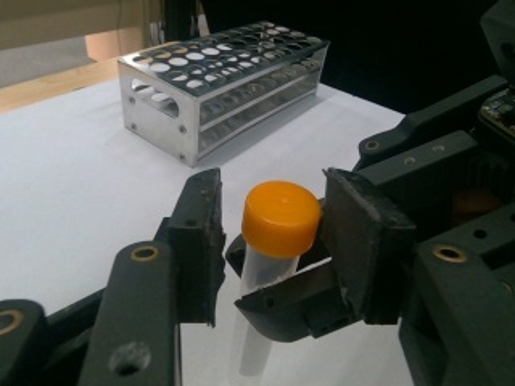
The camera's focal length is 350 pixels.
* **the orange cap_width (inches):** 0.8
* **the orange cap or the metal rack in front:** orange cap
